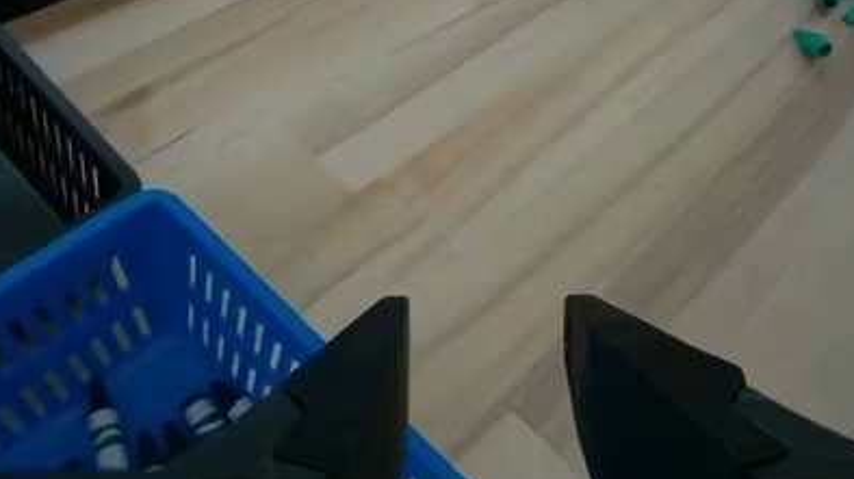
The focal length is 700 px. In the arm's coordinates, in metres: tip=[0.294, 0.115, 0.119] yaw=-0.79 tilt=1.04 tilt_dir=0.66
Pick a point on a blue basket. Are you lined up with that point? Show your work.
Blue basket: pixel (137, 304)
Going straight down, the gripper lands at: (420, 472)
Gap right in the image: about -0.079 m
Gap up in the image: about 0.055 m
Image right, in the arm's axes = (cos(yaw), sin(yaw)) = (cos(-0.79), sin(-0.79)) = (0.704, -0.710)
Image up, in the arm's axes = (-sin(yaw), cos(yaw)) = (0.710, 0.704)
Move = gap right * image right + gap up * image up = -0.079 * (0.704, -0.710) + 0.055 * (0.710, 0.704) = (-0.017, 0.095) m
New position = tip + move = (0.294, 0.115) + (-0.017, 0.095) = (0.277, 0.210) m
Distance to move = sqrt((-0.017)^2 + 0.095^2) = 0.097 m
Lined up (within 0.02 m)? 0.097 >= 0.02, so no
